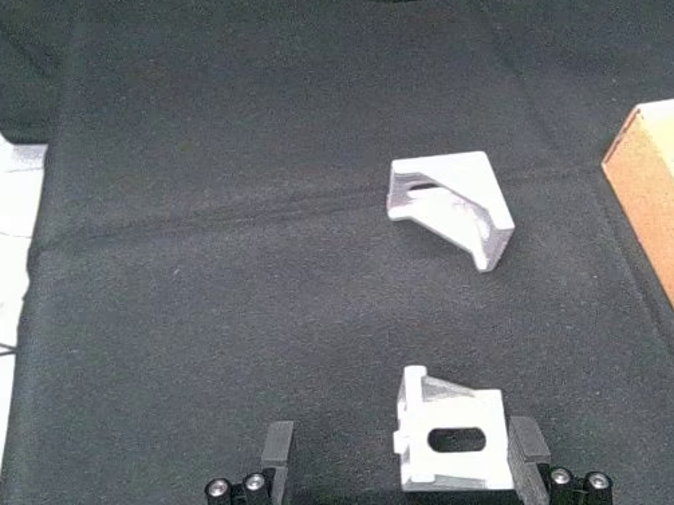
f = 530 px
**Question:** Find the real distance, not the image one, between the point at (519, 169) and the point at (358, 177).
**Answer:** 7.9 cm

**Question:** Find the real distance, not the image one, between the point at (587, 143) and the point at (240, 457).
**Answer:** 21.9 cm

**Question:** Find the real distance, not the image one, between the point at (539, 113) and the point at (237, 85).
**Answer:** 16.0 cm

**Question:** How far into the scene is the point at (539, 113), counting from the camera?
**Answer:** 27.2 cm

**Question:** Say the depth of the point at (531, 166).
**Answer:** 25.6 cm

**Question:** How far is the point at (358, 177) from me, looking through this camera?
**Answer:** 25.4 cm

